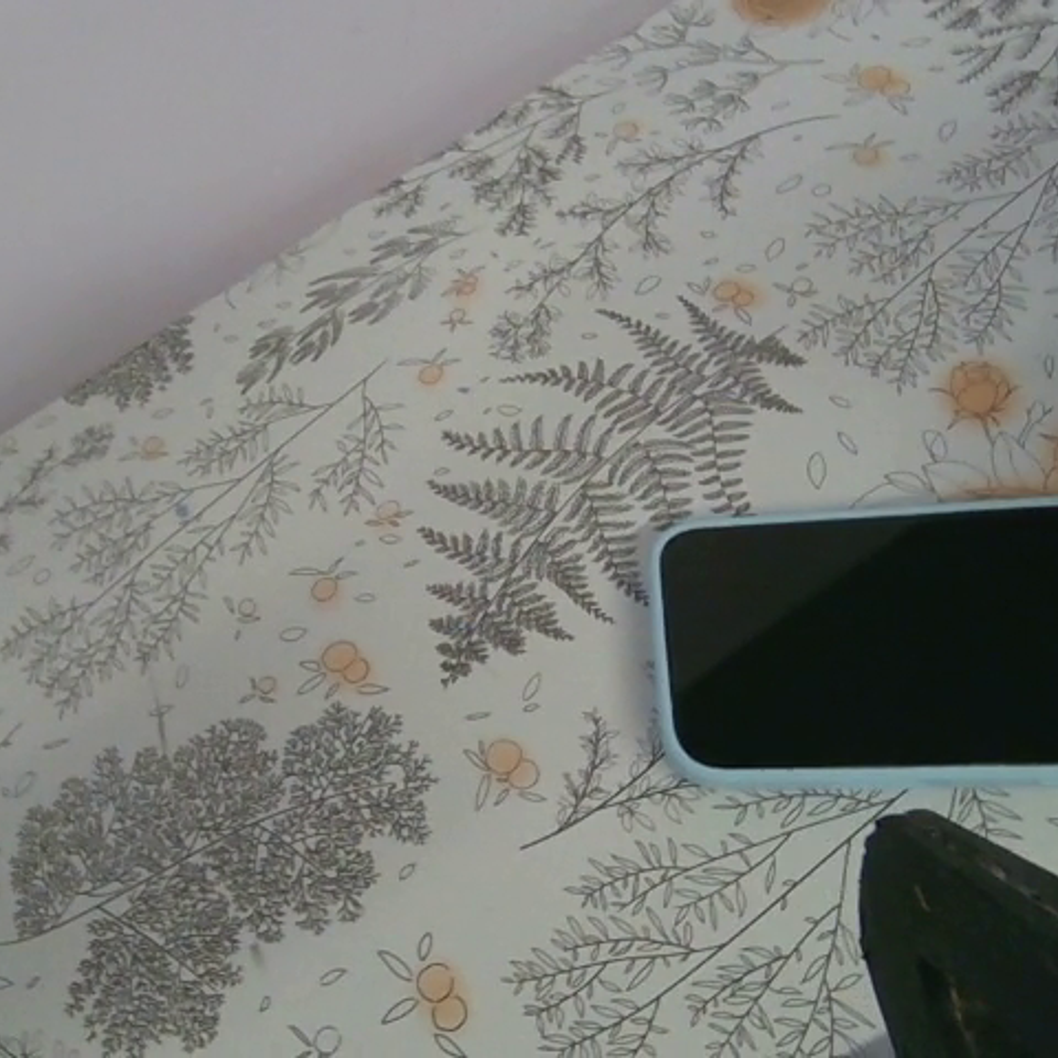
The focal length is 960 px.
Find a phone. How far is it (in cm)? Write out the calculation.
Pixel: (1039, 640)
Endpoints: (983, 503), (986, 781)
Span in pixels = √((986 - 983)² + (781 - 503)²) = 278 px
Actual span ≈ 7.5 cm
Distance from the camera = focal length · actual span / span in pixels = 960 · 7.5 / 278 = 25.9 cm
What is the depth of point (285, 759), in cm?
28.4
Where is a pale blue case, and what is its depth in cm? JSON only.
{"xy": [981, 772], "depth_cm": 23.6}
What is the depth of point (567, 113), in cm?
39.0
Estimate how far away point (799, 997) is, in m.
0.224
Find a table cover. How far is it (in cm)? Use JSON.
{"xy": [878, 252], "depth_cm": 32.1}
